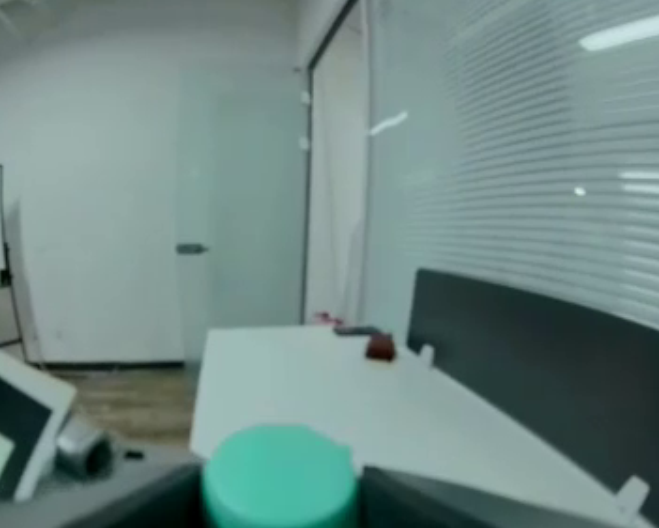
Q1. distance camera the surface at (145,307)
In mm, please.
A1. 1944

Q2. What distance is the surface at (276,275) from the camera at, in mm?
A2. 2042

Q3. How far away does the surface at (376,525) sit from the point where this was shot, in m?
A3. 0.065

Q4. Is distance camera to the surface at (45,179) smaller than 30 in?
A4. nope

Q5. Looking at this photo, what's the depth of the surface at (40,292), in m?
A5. 1.609

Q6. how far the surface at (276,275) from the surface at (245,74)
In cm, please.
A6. 145.7

